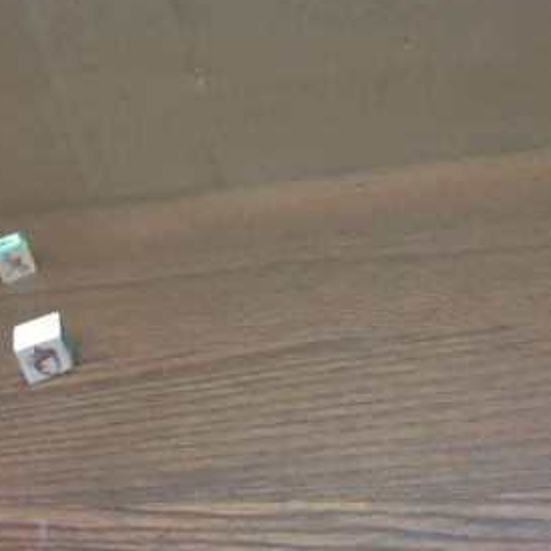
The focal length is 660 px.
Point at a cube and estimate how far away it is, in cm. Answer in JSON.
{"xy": [45, 352], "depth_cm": 42.0}
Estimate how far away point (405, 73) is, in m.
0.581
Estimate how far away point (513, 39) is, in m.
0.554
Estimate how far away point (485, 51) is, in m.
0.562
